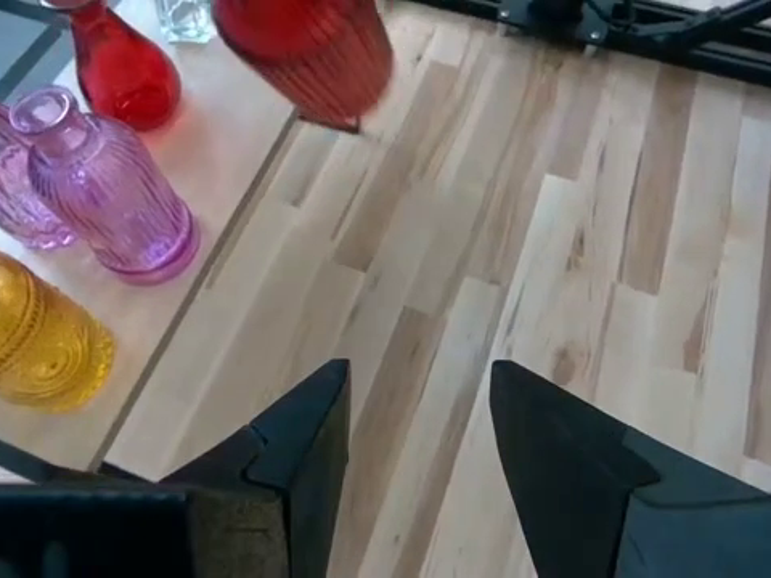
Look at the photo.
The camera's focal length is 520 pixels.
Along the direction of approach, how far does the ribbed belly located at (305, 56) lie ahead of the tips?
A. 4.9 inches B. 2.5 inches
A.
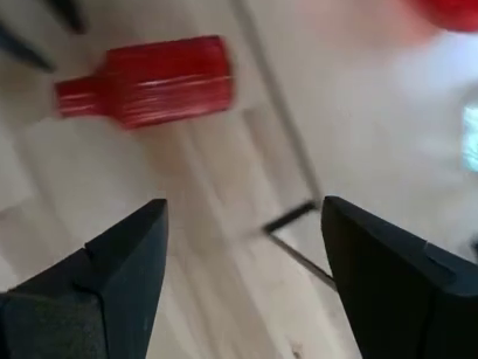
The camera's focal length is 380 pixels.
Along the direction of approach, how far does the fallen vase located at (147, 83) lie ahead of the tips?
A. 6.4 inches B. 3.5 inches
A.
